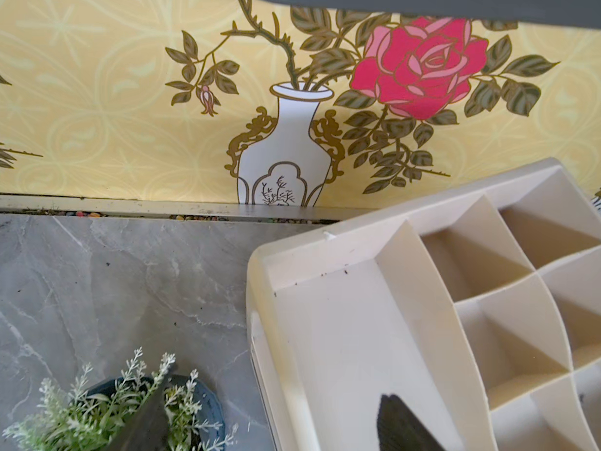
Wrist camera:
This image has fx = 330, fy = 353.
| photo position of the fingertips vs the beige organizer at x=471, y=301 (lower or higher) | Lower. |
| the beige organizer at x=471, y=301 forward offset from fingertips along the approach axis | 2.7 inches. |
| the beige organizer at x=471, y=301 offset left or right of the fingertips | Right 4.0 inches. |
